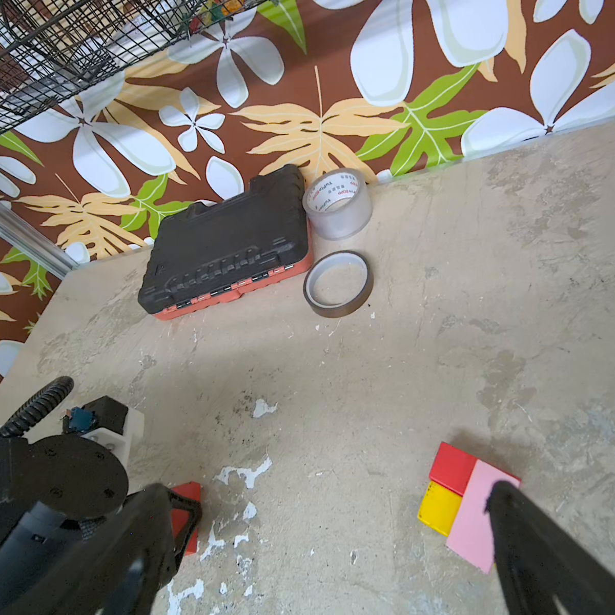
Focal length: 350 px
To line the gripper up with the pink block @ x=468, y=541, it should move 98 mm right and 150 mm down.
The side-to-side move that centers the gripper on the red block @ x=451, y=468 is 101 mm right.
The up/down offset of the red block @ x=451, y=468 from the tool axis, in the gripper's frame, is 142 mm down.
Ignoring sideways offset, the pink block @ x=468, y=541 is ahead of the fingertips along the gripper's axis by 79 mm.
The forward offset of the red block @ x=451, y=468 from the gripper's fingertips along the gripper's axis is 127 mm.
